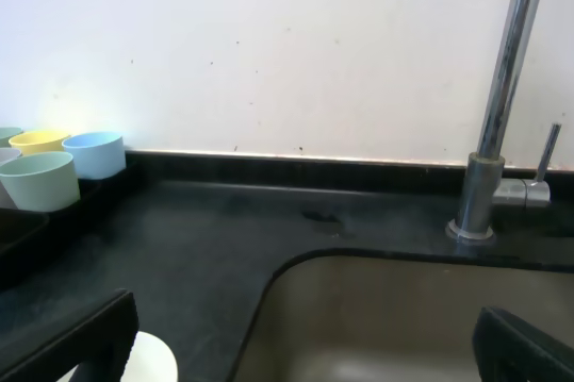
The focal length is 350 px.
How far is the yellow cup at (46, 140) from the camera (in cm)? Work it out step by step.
Actual span ≈ 7.5 cm
Edge pixels: (11, 145), (65, 138)
Apparent span = √((65 - 11)² + (145 - 138)²) = 54 px
Depth = focal length · actual span / apparent span = 350 · 7.5 / 54 = 48.6 cm
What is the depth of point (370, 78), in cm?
46.0
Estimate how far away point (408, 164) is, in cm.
49.4
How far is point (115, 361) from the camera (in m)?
0.088
